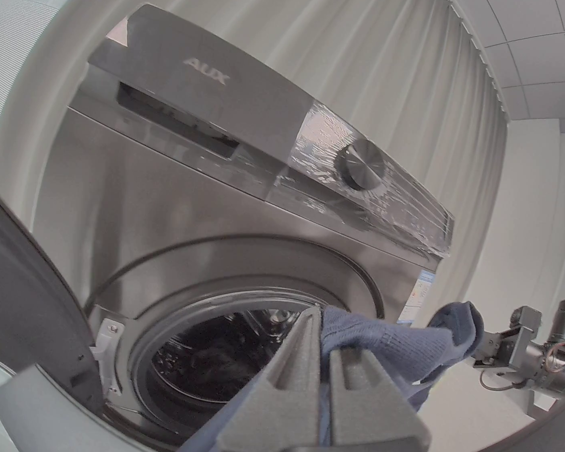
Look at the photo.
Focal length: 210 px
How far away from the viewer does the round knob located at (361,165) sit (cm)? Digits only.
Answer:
20.7
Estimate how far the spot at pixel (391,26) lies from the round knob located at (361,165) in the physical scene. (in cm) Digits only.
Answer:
119.3
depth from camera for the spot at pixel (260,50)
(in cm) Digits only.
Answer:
58.1
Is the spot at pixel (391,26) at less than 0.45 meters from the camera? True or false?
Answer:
False.
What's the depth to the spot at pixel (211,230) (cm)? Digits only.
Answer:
19.2
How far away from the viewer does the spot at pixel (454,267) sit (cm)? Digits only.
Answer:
141.7
